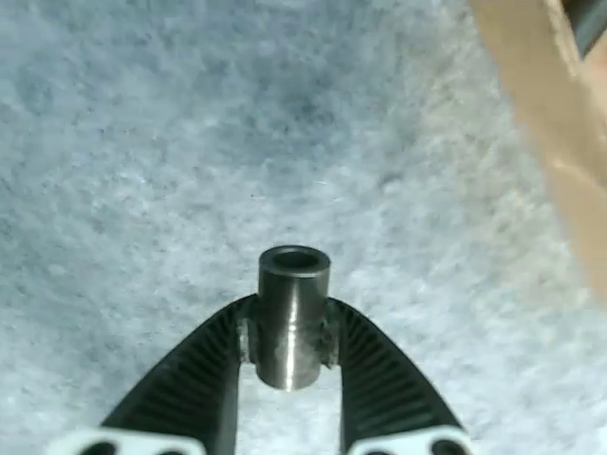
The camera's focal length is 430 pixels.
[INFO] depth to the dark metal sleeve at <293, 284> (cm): 10.5
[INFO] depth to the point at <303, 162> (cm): 16.7
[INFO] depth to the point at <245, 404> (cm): 19.4
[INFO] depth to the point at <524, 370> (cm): 19.7
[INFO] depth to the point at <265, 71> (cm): 15.8
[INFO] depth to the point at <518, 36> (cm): 15.8
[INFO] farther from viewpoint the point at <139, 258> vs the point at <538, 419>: point at <538, 419>
